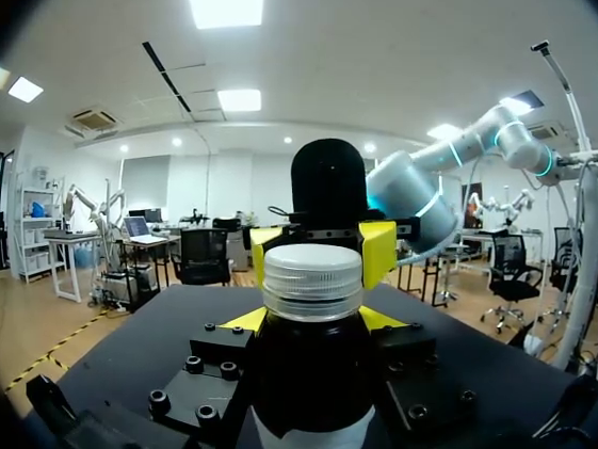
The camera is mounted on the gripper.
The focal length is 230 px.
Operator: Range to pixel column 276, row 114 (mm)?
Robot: around 2186 mm
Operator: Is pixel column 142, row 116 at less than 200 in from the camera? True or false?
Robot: true
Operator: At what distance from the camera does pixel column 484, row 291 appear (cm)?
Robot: around 229 cm
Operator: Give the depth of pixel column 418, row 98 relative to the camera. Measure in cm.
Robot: around 169 cm
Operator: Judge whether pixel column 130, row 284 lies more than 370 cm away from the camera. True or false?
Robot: false
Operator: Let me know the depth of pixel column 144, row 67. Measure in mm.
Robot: around 1141 mm
